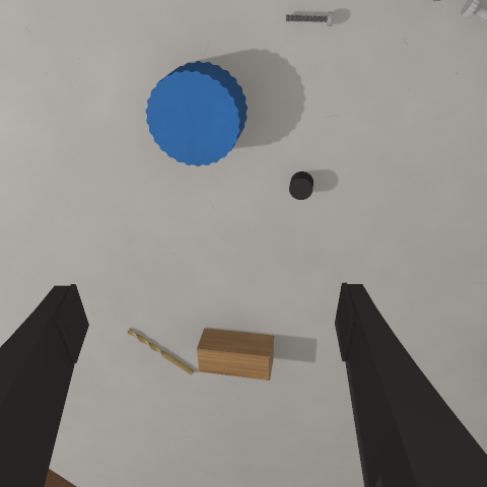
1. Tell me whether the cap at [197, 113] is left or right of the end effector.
left
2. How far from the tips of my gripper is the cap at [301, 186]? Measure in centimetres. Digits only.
19.2
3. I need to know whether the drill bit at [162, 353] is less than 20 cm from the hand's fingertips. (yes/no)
No
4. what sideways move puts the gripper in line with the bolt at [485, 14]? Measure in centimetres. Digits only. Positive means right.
+14.0
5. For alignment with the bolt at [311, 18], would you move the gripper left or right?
right
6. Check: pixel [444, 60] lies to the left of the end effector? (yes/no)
No
